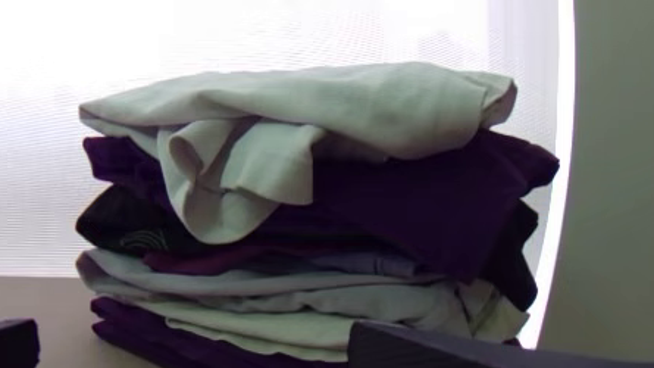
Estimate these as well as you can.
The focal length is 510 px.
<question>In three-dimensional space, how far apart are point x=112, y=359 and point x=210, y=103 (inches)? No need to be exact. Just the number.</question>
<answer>9</answer>
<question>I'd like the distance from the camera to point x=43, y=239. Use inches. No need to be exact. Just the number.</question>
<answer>22</answer>
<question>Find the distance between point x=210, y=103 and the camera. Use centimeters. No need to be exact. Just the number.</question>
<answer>30</answer>
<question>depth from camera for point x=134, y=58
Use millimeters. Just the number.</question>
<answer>573</answer>
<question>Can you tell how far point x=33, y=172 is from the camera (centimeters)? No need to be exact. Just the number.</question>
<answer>56</answer>
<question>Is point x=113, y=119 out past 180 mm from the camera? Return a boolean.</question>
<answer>True</answer>
